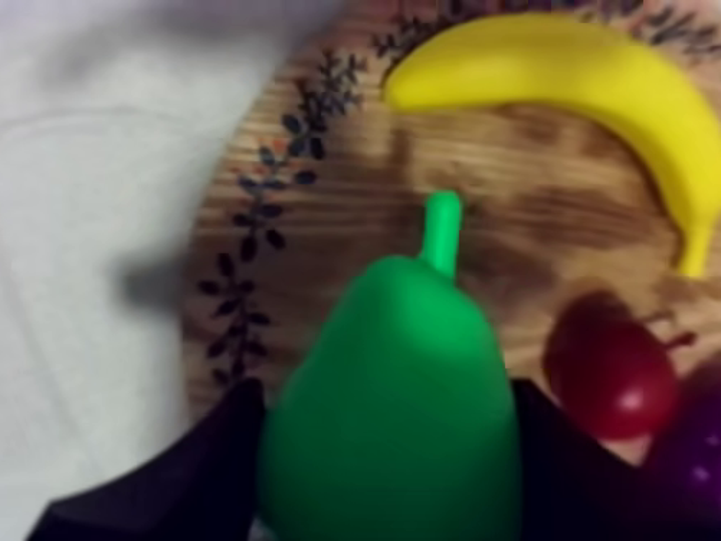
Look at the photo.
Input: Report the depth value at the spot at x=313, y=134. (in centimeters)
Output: about 18.3cm
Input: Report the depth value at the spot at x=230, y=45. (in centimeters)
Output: about 18.0cm
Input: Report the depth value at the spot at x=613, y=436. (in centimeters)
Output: about 17.9cm
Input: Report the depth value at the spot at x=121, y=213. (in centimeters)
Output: about 18.9cm
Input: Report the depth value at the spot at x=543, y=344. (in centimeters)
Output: about 21.1cm
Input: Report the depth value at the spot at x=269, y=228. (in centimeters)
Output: about 18.9cm
